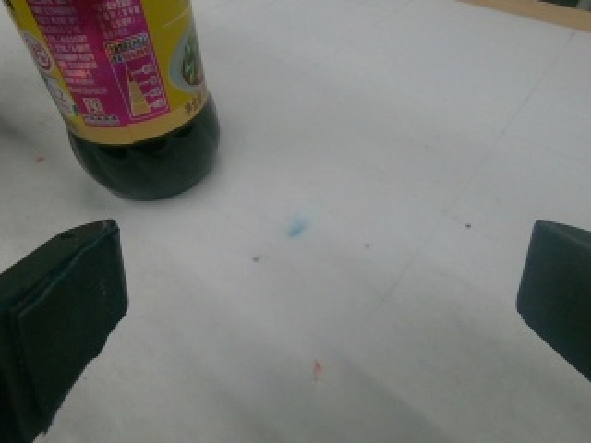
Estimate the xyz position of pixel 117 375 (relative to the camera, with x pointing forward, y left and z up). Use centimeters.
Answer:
(13.0, 5.9, -5.1)

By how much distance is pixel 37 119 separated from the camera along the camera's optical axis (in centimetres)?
22.5

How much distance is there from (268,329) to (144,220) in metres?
0.076

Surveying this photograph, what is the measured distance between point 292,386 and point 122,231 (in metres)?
0.097

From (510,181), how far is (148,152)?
162 mm

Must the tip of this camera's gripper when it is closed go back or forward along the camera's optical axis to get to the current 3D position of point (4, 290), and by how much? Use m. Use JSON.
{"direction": "back", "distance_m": 0.055}

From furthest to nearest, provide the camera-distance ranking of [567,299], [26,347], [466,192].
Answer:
1. [466,192]
2. [567,299]
3. [26,347]

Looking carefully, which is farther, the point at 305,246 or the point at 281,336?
the point at 305,246

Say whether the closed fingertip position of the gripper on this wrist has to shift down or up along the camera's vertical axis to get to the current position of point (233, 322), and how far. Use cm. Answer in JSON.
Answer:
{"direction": "down", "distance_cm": 2.9}

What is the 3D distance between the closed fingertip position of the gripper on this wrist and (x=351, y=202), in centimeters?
7.2

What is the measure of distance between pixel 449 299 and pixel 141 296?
0.375 feet

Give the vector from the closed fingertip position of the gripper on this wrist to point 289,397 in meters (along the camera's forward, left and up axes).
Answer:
(0.013, 0.009, -0.049)

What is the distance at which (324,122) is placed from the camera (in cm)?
22.0

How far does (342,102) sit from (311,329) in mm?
142

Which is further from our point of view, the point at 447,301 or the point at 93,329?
the point at 447,301

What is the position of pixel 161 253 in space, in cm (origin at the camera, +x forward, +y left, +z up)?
(16.2, 5.5, -1.3)

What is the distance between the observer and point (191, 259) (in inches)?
6.31

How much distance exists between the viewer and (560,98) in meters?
0.234

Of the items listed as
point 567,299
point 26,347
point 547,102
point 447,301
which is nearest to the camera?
point 26,347

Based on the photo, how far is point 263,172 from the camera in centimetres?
19.3

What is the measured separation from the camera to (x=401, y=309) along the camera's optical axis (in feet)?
0.478

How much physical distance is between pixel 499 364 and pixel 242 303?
3.51 inches

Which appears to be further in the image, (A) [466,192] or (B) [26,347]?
(A) [466,192]

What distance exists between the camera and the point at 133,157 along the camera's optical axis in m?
0.159

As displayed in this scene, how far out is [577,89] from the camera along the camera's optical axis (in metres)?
0.241

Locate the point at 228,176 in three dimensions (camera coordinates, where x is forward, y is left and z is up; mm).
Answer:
(192, 32, 22)

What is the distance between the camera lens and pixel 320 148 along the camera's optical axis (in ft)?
0.672
